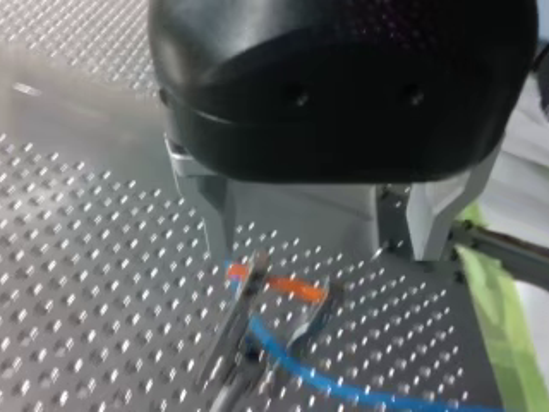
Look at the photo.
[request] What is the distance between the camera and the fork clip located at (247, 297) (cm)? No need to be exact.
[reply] 17
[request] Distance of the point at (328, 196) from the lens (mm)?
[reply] 498
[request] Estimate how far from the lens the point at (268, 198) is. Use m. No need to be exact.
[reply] 0.46
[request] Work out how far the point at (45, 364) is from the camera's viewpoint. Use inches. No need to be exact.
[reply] 11
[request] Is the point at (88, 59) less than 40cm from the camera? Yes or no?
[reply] No.
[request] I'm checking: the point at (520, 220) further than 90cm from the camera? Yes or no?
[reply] No.
